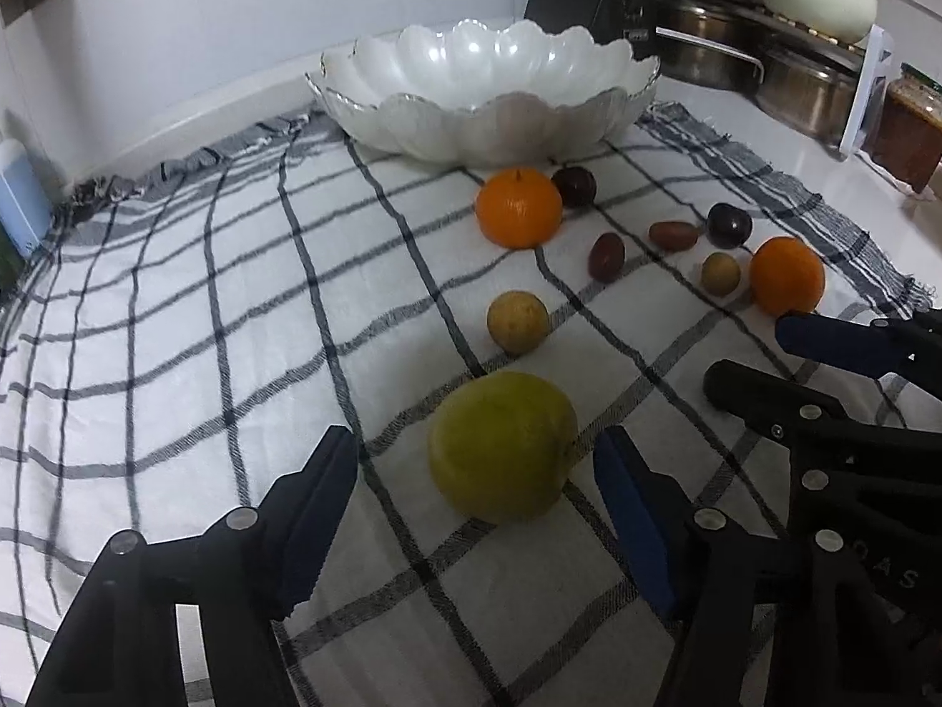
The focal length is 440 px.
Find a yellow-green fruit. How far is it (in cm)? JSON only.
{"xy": [501, 438], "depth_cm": 11.7}
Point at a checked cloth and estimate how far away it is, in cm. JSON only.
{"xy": [287, 283], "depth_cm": 22.7}
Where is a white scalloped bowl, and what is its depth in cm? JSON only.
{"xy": [489, 105], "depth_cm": 21.9}
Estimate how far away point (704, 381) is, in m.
0.167
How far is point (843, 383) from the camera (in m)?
0.162
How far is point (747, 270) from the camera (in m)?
0.219
